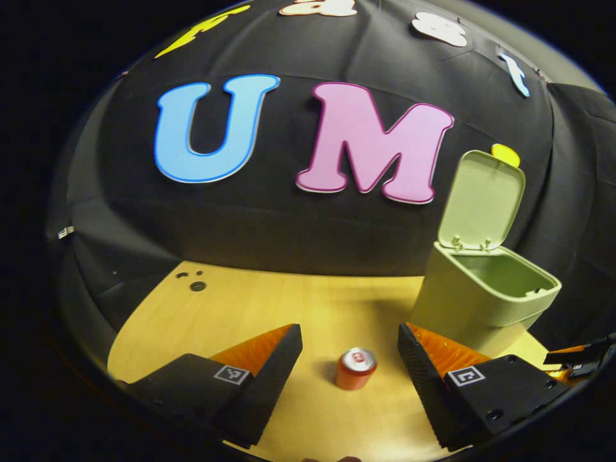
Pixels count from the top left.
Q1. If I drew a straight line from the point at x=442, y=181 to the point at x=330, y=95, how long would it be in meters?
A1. approximately 0.376 metres

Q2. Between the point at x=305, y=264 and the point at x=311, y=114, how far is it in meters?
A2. approximately 0.465 metres

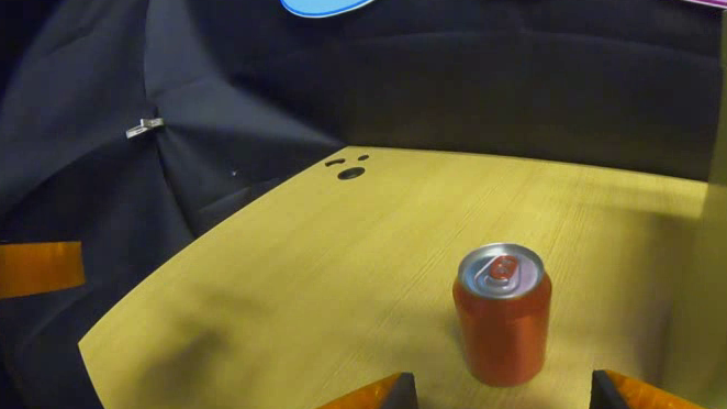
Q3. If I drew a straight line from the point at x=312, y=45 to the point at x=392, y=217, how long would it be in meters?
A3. approximately 0.407 metres

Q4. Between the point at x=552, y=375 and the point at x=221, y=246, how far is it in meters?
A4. approximately 0.552 metres

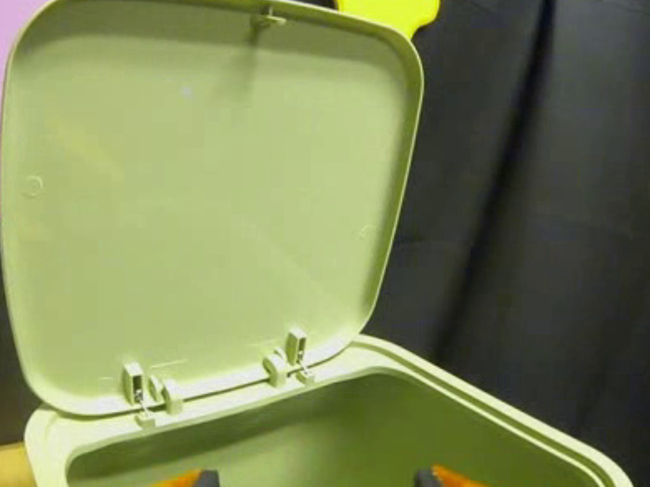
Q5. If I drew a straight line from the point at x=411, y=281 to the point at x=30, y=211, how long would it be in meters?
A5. approximately 0.558 metres

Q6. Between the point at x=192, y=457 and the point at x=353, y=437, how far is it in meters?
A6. approximately 0.102 metres

